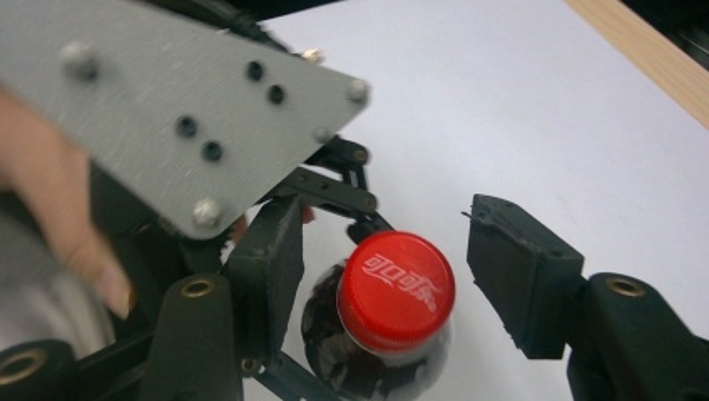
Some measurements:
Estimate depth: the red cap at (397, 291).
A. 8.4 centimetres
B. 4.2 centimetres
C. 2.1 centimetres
A
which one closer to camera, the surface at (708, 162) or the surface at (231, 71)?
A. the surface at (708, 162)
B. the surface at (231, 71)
B
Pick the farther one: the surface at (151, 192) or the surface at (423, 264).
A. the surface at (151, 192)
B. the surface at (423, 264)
B
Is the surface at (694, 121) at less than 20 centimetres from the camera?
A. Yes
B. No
B
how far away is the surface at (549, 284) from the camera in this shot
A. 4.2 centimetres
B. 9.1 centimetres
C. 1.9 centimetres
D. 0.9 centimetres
B
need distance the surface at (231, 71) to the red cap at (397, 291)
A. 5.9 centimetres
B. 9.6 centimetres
A
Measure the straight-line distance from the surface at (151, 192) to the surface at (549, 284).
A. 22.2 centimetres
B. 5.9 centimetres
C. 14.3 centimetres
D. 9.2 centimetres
D
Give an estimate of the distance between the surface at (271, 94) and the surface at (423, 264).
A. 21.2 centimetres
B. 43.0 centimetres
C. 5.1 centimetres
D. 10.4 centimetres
C
